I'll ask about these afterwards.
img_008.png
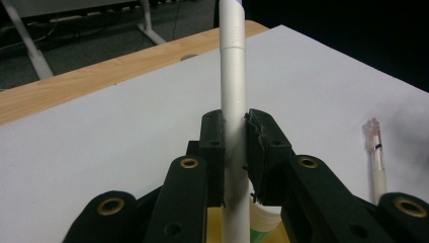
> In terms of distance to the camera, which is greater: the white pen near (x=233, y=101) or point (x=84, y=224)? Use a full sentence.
When the white pen near (x=233, y=101) and point (x=84, y=224) are compared by camera distance, the farther is the white pen near (x=233, y=101).
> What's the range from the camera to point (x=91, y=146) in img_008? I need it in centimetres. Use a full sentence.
From where the picture was taken, point (x=91, y=146) in img_008 is about 23.5 cm away.
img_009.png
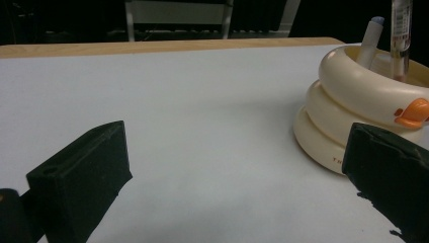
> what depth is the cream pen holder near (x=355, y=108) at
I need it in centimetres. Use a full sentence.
From where the picture was taken, the cream pen holder near (x=355, y=108) is about 17.3 cm away.
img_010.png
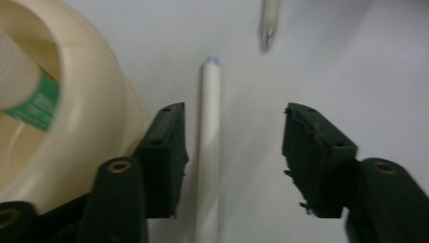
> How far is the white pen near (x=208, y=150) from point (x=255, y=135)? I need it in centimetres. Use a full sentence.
Point (x=255, y=135) lies at a distance from the white pen near (x=208, y=150) of about 3.4 cm.
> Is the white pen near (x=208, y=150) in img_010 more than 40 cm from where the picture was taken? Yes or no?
no
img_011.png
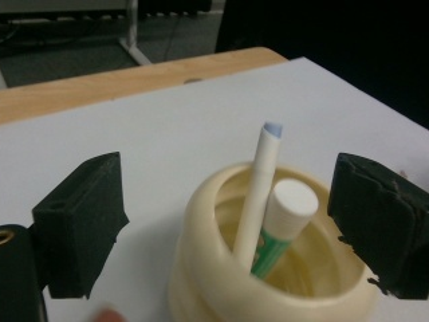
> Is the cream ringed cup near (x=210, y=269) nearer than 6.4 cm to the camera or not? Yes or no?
no
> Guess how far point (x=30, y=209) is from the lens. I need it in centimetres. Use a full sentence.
Relative to the camera, point (x=30, y=209) sits at a depth of 22.6 cm.
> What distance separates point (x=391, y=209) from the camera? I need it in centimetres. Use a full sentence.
Relative to the camera, point (x=391, y=209) sits at a depth of 7.6 cm.
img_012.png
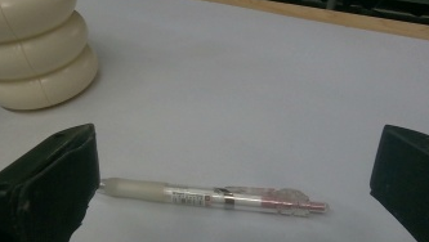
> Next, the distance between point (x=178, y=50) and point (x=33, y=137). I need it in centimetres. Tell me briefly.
Going straight from point (x=178, y=50) to point (x=33, y=137) covers 17.1 cm.
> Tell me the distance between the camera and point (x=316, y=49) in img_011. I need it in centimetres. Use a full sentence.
Along the camera's viewing axis, point (x=316, y=49) in img_011 is 100.6 cm out.
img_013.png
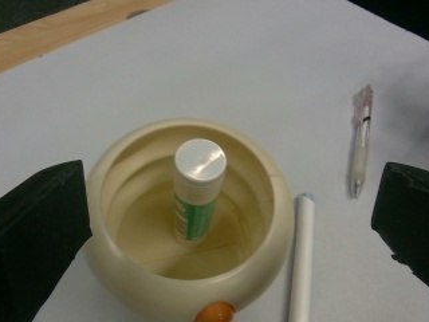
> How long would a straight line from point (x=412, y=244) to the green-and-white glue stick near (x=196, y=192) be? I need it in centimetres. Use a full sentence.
Measured in 3D, the distance from point (x=412, y=244) to the green-and-white glue stick near (x=196, y=192) is 9.1 cm.
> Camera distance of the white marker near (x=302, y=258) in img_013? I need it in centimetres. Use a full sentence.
Relative to the camera, the white marker near (x=302, y=258) in img_013 sits at a depth of 21.4 cm.
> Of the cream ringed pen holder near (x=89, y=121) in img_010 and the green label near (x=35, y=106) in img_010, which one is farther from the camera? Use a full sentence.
Comparing the green label near (x=35, y=106) in img_010 with the cream ringed pen holder near (x=89, y=121) in img_010, the object at greater depth is the green label.
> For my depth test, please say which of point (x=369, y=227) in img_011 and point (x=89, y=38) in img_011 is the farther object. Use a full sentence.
Ranking point (x=369, y=227) in img_011 and point (x=89, y=38) in img_011 by depth, the farther comes out as point (x=89, y=38) in img_011.
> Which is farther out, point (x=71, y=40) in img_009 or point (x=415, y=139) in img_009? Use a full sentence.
Of point (x=71, y=40) in img_009 and point (x=415, y=139) in img_009, the one sitting further away is point (x=71, y=40) in img_009.
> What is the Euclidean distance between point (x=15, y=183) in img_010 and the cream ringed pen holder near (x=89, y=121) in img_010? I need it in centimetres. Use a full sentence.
The distance of point (x=15, y=183) in img_010 from the cream ringed pen holder near (x=89, y=121) in img_010 is about 2.5 cm.
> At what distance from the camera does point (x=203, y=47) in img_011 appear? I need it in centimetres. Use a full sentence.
The picture puts point (x=203, y=47) in img_011 at a depth of 207.7 cm.
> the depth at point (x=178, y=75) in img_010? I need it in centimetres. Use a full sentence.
Looking through the camera, point (x=178, y=75) in img_010 is about 18.6 cm away.
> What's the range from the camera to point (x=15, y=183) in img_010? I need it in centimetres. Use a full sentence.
Seen from the camera, point (x=15, y=183) in img_010 lies at a depth of 6.1 cm.
